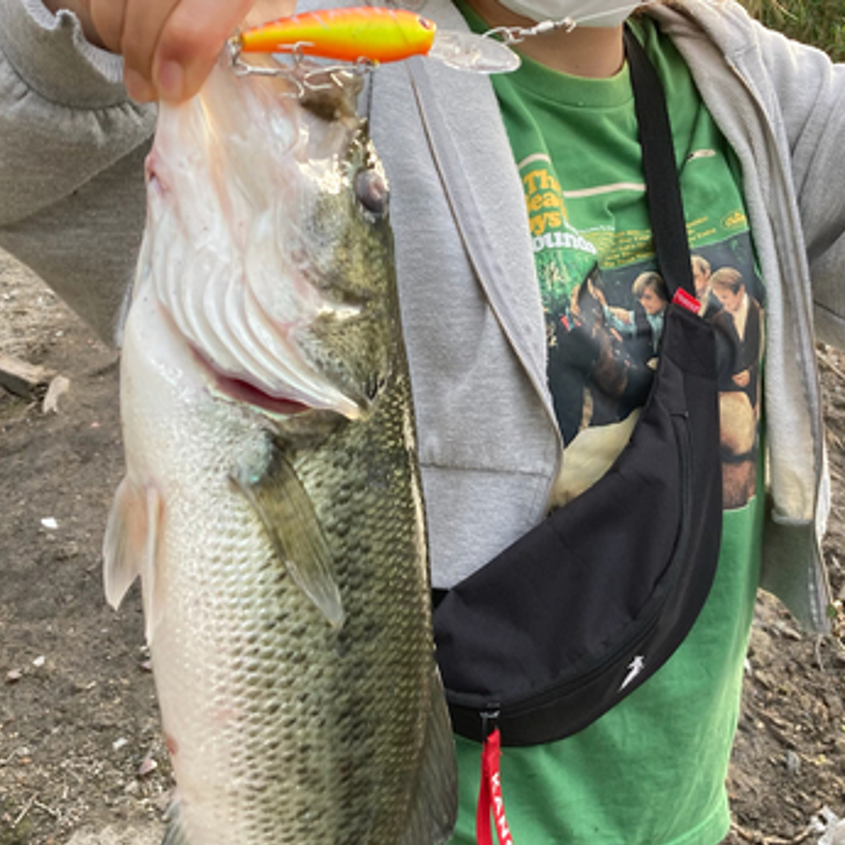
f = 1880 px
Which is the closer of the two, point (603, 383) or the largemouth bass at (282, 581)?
largemouth bass at (282, 581)
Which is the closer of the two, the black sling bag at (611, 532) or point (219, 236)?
point (219, 236)
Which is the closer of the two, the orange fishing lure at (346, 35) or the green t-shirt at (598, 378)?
orange fishing lure
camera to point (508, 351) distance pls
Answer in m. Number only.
0.980
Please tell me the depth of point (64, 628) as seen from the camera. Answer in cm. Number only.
198.1
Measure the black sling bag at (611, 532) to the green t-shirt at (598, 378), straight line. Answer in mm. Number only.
89
